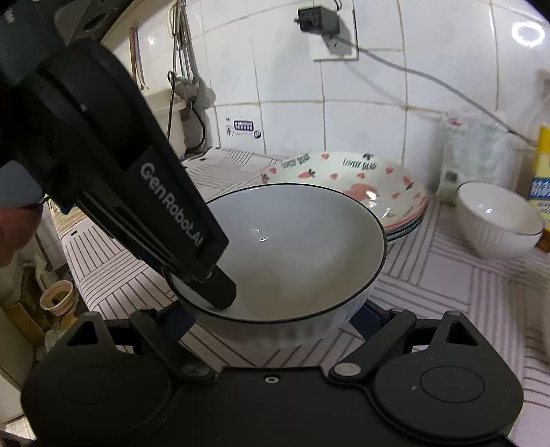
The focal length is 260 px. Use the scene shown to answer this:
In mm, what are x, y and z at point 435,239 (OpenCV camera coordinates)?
(191, 1, 258)

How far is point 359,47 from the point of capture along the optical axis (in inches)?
12.29

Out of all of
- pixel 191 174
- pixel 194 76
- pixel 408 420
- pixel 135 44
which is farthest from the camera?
pixel 135 44

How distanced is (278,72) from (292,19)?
11.7 cm

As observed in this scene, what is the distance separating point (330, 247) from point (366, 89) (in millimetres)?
340

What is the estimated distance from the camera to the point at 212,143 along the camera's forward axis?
25.64 inches

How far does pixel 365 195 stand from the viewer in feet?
0.992

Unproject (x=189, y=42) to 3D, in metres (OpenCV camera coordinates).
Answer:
(-0.218, -0.511, 0.497)

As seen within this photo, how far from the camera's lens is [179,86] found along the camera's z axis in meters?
0.502

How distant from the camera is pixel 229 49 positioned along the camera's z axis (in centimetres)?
45.4

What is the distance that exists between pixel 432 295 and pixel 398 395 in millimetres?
190

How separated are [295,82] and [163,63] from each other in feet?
1.571

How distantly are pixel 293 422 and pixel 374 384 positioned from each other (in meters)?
0.022

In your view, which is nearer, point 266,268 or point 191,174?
point 266,268

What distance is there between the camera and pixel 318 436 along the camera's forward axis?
38 mm

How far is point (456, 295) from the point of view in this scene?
189 millimetres

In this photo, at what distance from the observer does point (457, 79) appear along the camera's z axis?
24.5cm

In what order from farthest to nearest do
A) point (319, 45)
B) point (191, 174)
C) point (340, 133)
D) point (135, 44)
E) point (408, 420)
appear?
point (135, 44)
point (191, 174)
point (340, 133)
point (319, 45)
point (408, 420)

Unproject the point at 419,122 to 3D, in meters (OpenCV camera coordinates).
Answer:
(0.232, -0.182, 0.325)

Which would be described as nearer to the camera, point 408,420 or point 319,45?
point 408,420

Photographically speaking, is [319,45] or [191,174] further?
[191,174]

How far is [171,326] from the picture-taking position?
3.86 inches

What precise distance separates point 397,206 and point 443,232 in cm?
7.3
